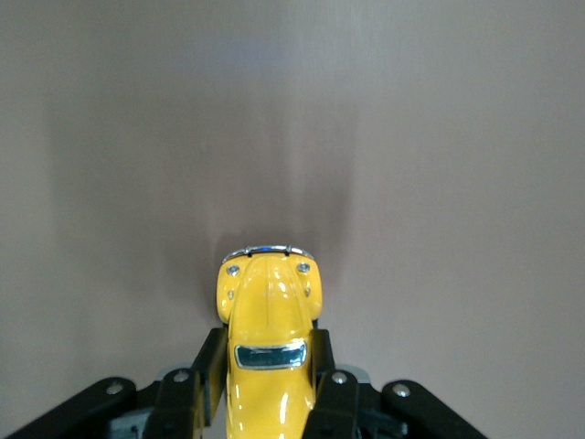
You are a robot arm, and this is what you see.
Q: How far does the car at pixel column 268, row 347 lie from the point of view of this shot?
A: About 13.9 centimeters.
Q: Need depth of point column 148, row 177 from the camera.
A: About 15.4 centimeters.
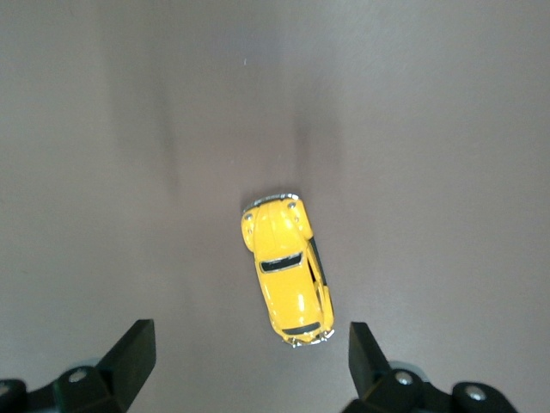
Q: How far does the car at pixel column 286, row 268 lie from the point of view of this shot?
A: About 21.3 centimeters.
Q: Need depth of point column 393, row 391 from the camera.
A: About 9.9 centimeters.
